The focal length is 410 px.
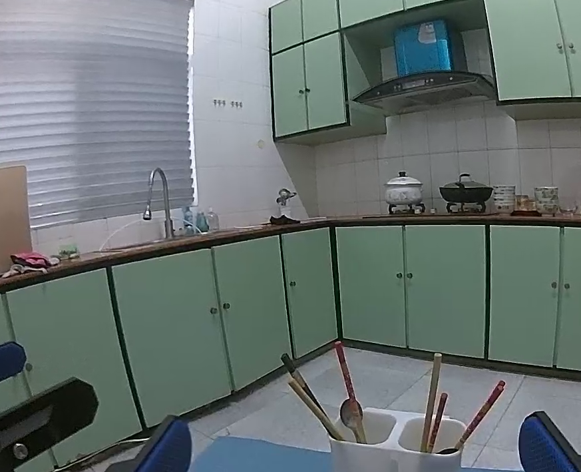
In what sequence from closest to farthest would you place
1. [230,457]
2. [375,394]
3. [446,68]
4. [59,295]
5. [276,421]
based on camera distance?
[230,457] → [59,295] → [276,421] → [375,394] → [446,68]

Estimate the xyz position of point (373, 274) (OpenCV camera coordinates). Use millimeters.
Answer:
(469, 218, 2294)

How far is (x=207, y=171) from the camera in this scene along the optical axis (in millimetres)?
2472

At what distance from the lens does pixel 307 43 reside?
258.4 centimetres

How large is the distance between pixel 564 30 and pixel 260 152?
6.639 ft

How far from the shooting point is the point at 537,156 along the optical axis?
2055 mm

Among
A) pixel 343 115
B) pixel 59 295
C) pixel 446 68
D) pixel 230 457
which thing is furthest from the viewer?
pixel 343 115

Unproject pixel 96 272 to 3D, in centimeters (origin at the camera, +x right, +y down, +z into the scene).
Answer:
(-74.2, 11.2, 142.8)

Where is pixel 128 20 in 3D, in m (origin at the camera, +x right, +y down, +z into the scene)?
(-0.984, -1.288, 2.042)

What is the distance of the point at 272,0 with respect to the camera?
9.336 ft

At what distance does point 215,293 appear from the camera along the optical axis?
1814 millimetres

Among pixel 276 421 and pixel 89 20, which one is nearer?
pixel 276 421

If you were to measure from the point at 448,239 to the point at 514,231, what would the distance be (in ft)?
1.145

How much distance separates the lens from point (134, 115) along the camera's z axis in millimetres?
2113

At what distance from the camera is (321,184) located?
10.403ft

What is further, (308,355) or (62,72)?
(308,355)

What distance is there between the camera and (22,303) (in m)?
1.208

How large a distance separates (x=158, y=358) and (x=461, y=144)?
82.69 inches

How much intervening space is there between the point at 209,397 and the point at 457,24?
252.6 cm

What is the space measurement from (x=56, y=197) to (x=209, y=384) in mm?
1181

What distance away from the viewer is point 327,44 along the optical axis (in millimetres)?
2470

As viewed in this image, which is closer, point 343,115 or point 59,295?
point 59,295

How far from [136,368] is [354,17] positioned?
2278 millimetres
